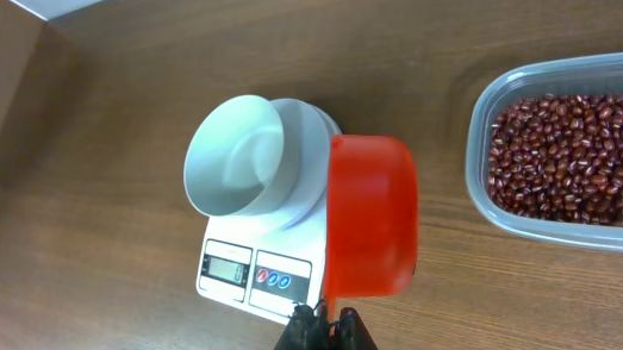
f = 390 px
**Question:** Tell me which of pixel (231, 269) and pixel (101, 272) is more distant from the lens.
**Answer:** pixel (101, 272)

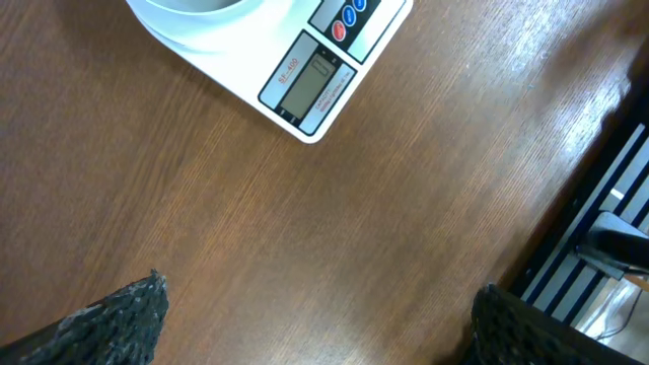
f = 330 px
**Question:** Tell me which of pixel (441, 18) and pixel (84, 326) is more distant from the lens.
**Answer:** pixel (441, 18)

